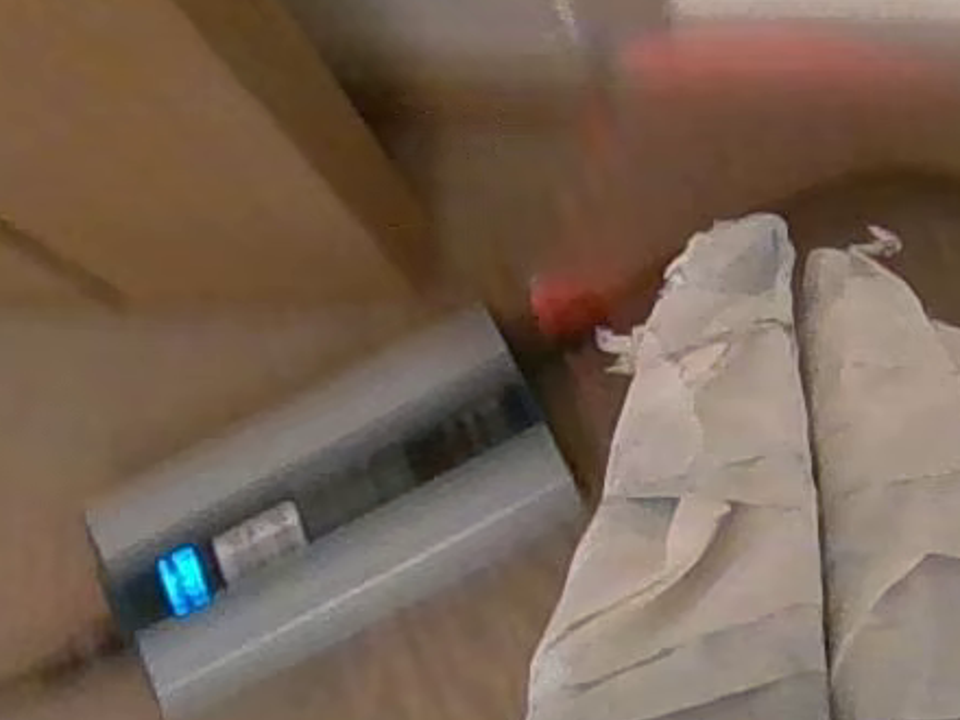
What length does the grey power box at (376, 487) have?
A: 22.0 centimeters
B: 62.2 centimeters
C: 37.0 centimeters
D: 13.1 centimeters
A
How wide is the grey power box at (376, 487), for grasping purposes?
A: 11.2 centimeters
B: 5.3 centimeters
A
Say the depth of the grey power box at (376, 487).
A: 41.6 centimeters
B: 67.6 centimeters
B
